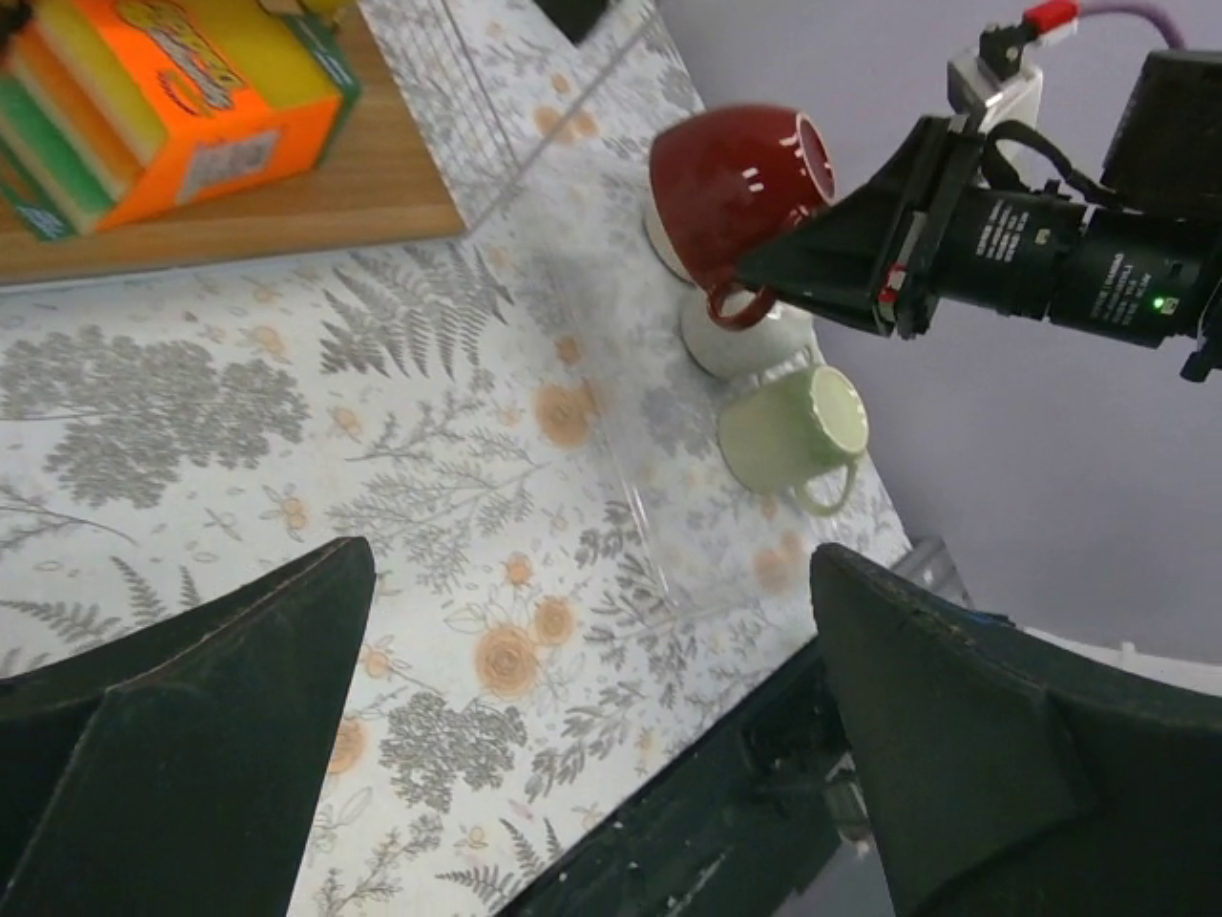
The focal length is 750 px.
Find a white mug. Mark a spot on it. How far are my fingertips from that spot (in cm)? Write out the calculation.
Where the fingertips would meet: pixel (589, 556), depth ≈ 14.9 cm
White mug: pixel (728, 354), depth ≈ 59.8 cm
Forward = object depth - fingertip depth = 59.8 - 14.9 = 44.9 cm
Right of the fingertips ≈ 10.7 cm
Down from the fingertips ≈ -10.7 cm
Straight-line distance = √(forward² + right² + down²) = √(44.9² + 10.7² + (-10.7)²) = 47.4 cm
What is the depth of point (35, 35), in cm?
31.3
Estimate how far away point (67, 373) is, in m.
0.335
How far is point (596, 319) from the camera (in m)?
0.570
